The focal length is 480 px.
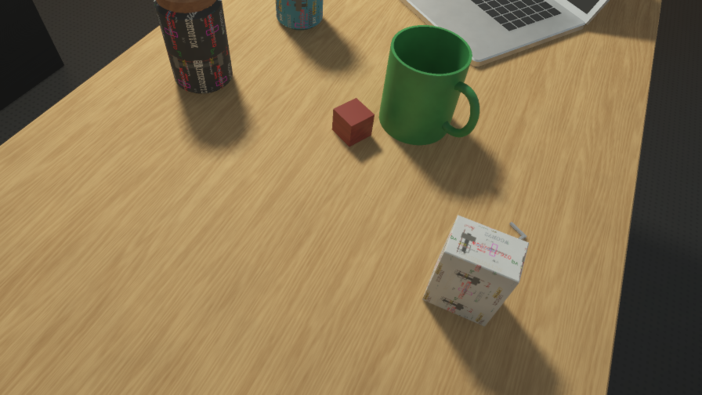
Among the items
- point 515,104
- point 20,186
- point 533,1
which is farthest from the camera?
point 533,1

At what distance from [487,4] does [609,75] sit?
0.692ft

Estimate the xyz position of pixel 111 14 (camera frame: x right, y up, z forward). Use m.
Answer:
(-0.932, 0.712, 1.859)

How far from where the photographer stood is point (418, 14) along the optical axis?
72.5cm

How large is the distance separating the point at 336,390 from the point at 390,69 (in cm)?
32.8

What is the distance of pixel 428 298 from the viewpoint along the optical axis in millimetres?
444

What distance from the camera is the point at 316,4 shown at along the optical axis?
0.66 metres

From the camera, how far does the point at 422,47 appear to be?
560 millimetres

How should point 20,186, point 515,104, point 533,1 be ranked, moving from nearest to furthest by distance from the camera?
point 20,186
point 515,104
point 533,1

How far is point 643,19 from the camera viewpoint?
0.78 m

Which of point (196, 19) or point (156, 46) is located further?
point (156, 46)

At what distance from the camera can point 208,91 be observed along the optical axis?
23.07 inches

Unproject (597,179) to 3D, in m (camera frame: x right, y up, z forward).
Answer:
(0.289, 0.022, 0.559)

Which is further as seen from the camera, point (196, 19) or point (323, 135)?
point (323, 135)

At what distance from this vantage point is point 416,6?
72.7 centimetres

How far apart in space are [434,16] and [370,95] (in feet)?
0.64

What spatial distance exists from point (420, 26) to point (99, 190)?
0.39 meters

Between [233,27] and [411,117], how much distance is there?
316mm

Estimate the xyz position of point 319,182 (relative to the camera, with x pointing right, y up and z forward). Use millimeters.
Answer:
(-35, 17, 525)

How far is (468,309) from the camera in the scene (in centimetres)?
42.8

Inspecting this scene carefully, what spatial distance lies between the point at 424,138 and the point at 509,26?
0.930ft

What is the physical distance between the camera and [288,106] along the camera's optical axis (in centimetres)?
59.3
